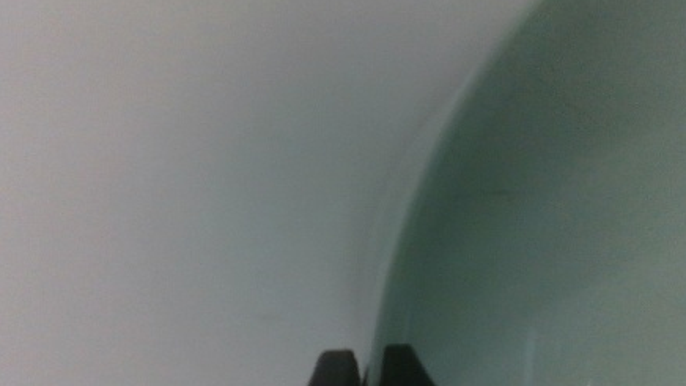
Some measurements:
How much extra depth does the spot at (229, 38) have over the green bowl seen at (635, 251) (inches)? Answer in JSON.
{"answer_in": 4.0}

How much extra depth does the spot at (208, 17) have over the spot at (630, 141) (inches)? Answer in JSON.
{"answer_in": 4.1}

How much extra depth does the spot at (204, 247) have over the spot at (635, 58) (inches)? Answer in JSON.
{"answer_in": 3.8}

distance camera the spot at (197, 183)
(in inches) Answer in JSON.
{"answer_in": 9.2}

